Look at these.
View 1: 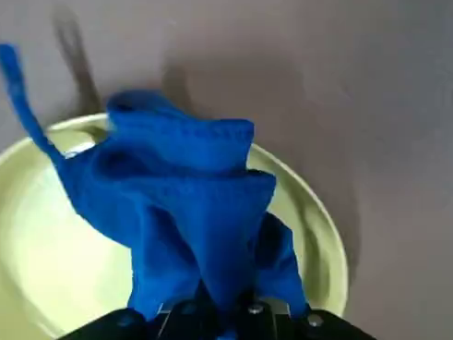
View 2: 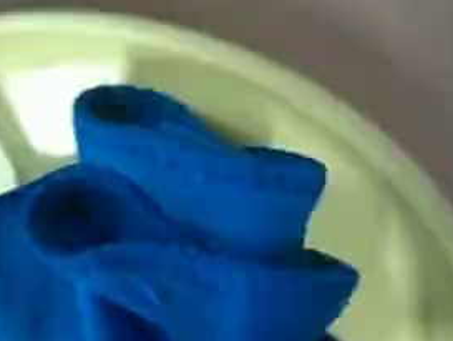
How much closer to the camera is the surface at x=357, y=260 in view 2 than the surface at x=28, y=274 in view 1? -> 4.9 centimeters
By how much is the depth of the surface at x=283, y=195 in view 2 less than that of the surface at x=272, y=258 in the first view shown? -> 2.1 centimeters
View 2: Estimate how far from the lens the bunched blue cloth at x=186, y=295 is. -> 11.8 centimeters
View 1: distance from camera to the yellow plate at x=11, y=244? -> 19.6 centimeters
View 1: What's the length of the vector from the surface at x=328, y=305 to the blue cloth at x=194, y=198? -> 11.3 centimeters
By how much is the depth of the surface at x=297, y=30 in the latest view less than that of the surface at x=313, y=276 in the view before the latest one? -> 5.1 centimeters
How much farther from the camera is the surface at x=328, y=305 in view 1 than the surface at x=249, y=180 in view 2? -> 7.3 centimeters
